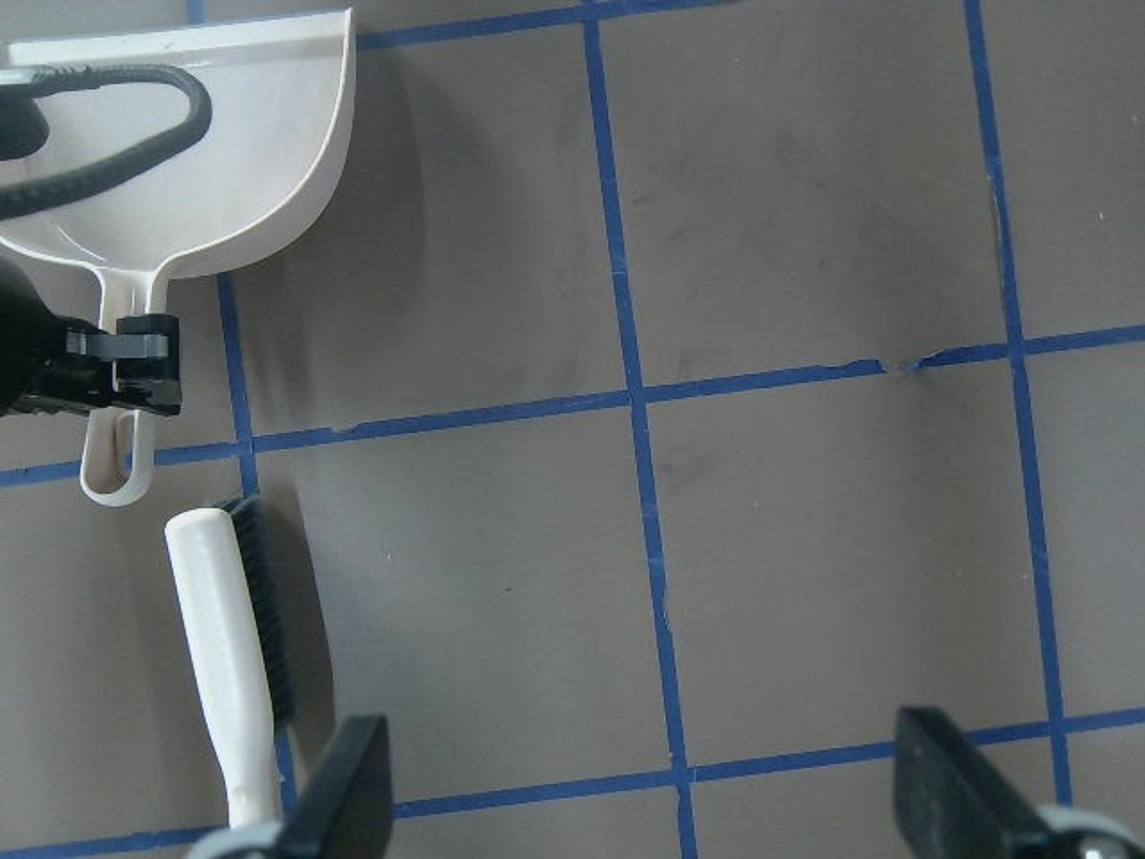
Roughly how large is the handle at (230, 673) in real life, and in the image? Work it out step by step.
True size: about 17.8 cm
Edge pixels: (194, 510), (263, 821)
Size in the image = sqrt((263 - 194)^2 + (821 - 510)^2) = 319 px
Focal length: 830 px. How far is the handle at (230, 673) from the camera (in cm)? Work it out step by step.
Distance = focal length * true size / size in the image = 830 * 17.8 / 319 = 46.3 cm
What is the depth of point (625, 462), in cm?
51.6
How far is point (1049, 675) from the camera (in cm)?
52.0
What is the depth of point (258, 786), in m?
0.461
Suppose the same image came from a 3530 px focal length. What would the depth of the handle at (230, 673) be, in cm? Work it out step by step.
Distance = focal length * true size / size in the image = 3530 * 17.8 / 319 = 197.0 cm
